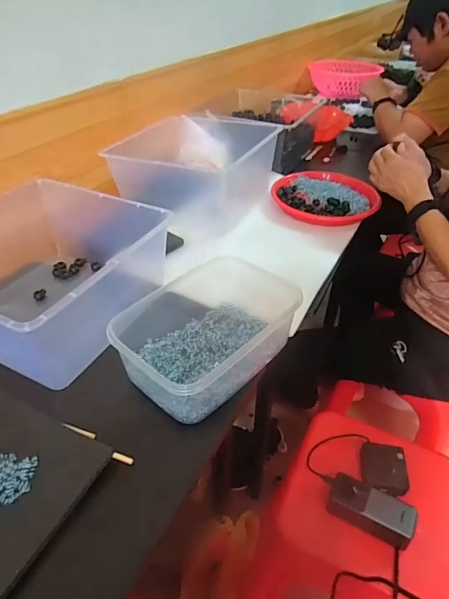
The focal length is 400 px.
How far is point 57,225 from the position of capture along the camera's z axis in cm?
77.1

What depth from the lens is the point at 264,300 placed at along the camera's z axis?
0.654 metres

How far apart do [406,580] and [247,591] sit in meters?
0.363

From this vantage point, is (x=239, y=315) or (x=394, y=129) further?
(x=394, y=129)

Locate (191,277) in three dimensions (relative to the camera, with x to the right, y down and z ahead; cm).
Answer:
(-5.3, -3.5, 64.6)

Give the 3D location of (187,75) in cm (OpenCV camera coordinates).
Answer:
(-9.8, -59.0, 106.5)

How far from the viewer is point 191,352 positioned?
585mm

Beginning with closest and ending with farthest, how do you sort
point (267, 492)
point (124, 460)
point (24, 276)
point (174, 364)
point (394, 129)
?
point (124, 460), point (174, 364), point (24, 276), point (267, 492), point (394, 129)

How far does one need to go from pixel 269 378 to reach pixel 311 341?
17.5cm

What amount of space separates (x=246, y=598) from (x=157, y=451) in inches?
21.68

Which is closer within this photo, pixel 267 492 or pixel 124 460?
pixel 124 460

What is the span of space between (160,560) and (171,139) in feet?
3.576

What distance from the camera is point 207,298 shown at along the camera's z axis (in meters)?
0.670

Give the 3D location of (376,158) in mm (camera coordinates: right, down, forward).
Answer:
(308, -286, 818)

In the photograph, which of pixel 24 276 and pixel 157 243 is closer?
pixel 157 243

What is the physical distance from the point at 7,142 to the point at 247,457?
3.334ft

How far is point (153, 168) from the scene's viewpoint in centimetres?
80.2

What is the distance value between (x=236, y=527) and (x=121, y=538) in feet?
1.820

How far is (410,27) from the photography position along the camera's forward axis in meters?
1.298

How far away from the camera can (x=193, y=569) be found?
36.59 inches

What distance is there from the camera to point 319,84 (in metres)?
1.769

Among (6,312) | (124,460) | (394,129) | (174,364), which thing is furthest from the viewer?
(394,129)

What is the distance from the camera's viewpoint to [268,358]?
0.571m
